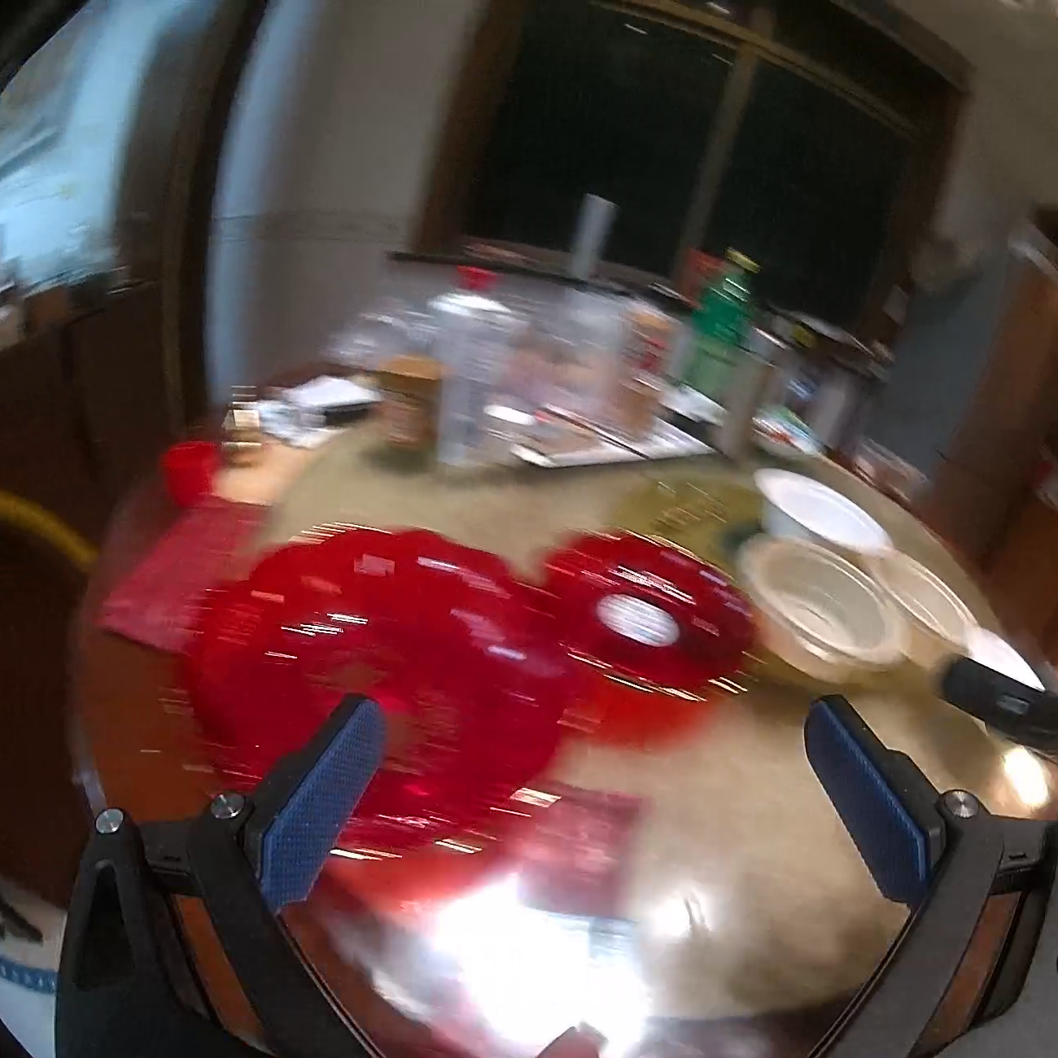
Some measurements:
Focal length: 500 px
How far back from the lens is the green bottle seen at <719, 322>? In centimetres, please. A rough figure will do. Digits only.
92
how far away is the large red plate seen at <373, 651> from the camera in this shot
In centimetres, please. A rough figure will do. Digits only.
26
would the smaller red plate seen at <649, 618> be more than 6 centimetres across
yes
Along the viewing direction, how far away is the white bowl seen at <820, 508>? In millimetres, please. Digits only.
538
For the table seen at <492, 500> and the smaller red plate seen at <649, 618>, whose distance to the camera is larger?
table
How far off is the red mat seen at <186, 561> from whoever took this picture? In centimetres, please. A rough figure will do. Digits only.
29
